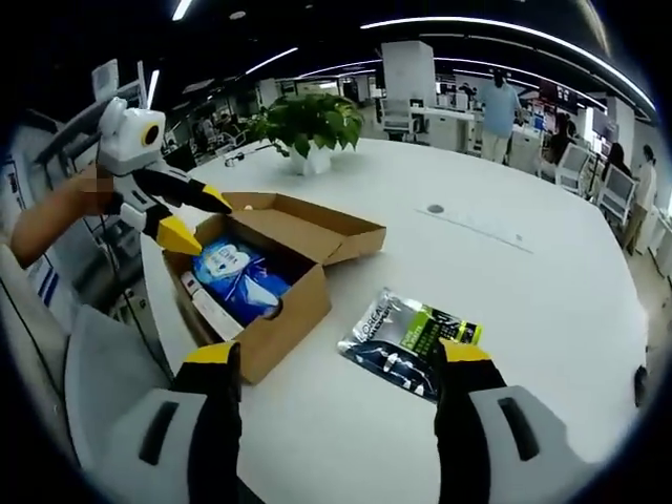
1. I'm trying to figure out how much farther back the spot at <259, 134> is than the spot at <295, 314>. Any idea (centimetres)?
39.5cm, approximately.
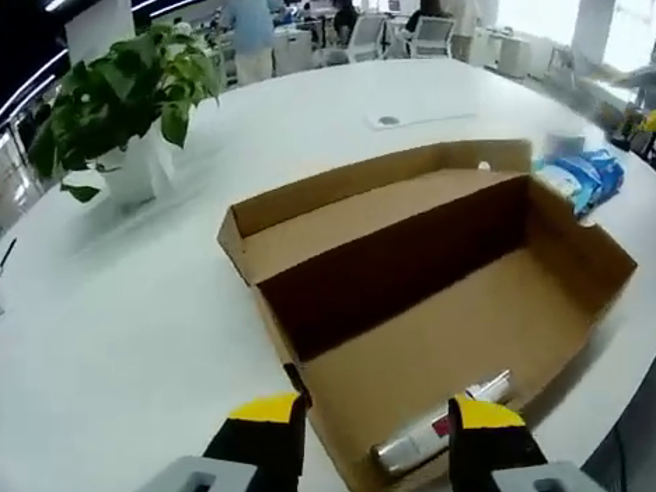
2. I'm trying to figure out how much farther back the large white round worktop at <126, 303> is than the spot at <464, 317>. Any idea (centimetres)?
6.7cm, approximately.
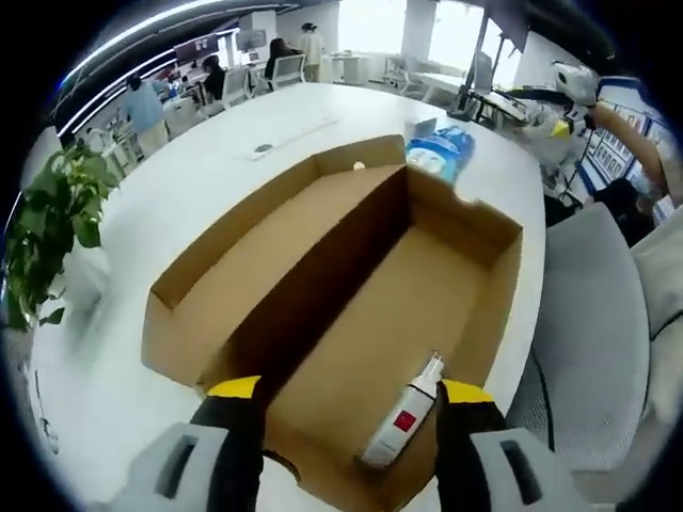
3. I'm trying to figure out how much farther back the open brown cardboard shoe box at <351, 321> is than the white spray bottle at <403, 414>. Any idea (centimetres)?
7.0cm, approximately.
